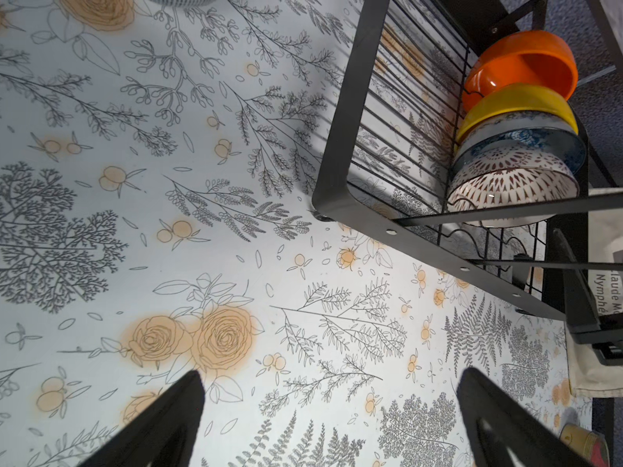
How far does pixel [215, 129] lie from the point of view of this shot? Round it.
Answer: 20 cm
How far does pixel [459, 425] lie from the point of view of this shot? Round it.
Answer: 30 cm
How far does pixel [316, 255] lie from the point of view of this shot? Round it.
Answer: 23 cm
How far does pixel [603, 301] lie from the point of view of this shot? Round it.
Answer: 41 cm
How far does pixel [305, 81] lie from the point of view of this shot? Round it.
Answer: 24 cm
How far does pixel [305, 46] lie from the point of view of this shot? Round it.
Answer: 24 cm
